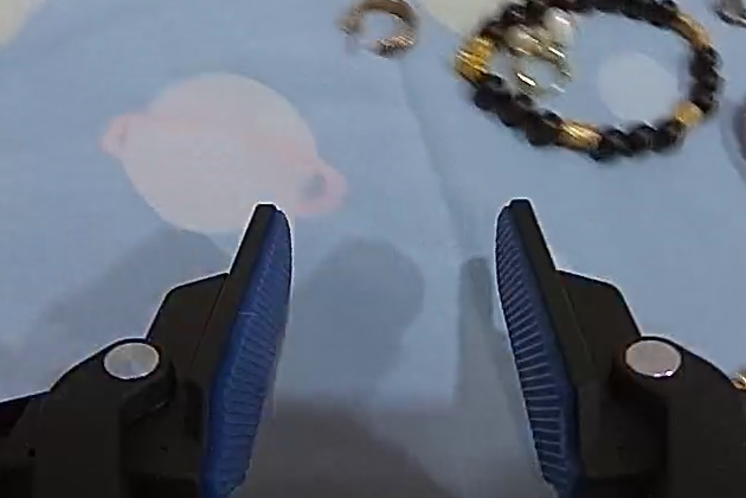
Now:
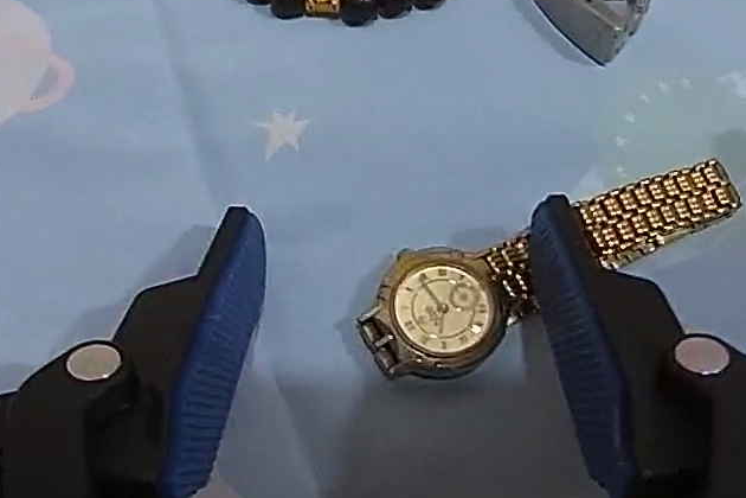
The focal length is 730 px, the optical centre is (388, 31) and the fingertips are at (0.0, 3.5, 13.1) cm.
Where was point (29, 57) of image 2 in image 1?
[292, 157]
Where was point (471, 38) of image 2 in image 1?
[694, 183]
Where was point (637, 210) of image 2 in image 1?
out of view
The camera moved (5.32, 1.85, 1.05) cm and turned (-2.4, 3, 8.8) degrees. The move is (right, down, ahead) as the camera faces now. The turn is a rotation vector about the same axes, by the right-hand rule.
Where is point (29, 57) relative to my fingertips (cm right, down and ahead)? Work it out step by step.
In image 1: (292, 157)
Lens distortion: too large to triangulate
Estimated depth: about 14.8 cm
Right of the camera: about -8.0 cm
Down from the camera: about 0.6 cm
From the fingertips = (right, down, depth) - fingertips = (-8.0, 0.6, 14.8) - (0.0, 3.5, 13.1) = (-8.0, -2.9, 1.7) cm
Is that point where the fingertips would close? no
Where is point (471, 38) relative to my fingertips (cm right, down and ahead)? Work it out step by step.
In image 1: (694, 183)
Lens distortion: too large to triangulate
Estimated depth: about 15.9 cm
Right of the camera = (x - centre x) * depth / focal length = (471 - 388) * 15.9 / 730 = 1.8 cm
Down from the camera = (y - centre y) * depth / focal length = (38 - 31) * 15.9 / 730 = 0.2 cm
From the fingertips = (right, down, depth) - fingertips = (1.8, 0.2, 15.9) - (0.0, 3.5, 13.1) = (1.8, -3.3, 2.8) cm
Is that point where the fingertips would close? no
